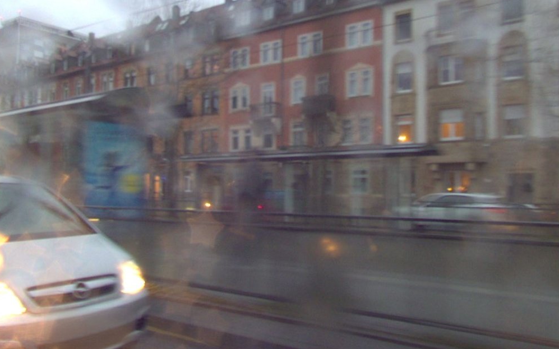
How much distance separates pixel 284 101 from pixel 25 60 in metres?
21.3

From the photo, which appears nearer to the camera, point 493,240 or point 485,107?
point 493,240

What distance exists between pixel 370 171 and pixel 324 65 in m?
8.89

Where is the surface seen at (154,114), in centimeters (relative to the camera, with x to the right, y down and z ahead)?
(-203, -95, 892)

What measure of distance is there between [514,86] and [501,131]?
9.06 ft

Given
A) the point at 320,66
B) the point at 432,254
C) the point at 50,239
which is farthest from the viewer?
the point at 320,66

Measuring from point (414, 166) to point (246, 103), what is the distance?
15.7 meters

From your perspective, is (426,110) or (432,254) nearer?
(432,254)

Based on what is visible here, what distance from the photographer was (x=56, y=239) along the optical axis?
5.19 m

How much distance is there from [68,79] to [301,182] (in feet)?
113

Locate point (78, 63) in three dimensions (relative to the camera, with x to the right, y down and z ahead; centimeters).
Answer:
(-2349, -1263, 6346)

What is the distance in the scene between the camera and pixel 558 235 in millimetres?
14818

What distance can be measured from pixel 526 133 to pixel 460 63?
7662mm

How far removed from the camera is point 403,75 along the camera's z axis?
39.9 meters

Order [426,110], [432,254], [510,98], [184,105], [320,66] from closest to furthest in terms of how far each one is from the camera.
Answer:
[184,105] < [432,254] < [510,98] < [426,110] < [320,66]

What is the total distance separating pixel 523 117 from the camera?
35.4 metres

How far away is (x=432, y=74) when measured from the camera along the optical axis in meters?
37.5

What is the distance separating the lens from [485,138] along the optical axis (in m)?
36.1

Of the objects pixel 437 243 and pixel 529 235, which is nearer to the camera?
pixel 437 243

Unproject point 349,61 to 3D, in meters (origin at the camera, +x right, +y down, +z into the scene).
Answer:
(5.10, -8.12, 42.18)

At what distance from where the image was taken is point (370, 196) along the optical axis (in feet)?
134

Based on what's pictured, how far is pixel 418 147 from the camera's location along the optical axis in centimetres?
3888

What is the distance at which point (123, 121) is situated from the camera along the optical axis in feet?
27.8
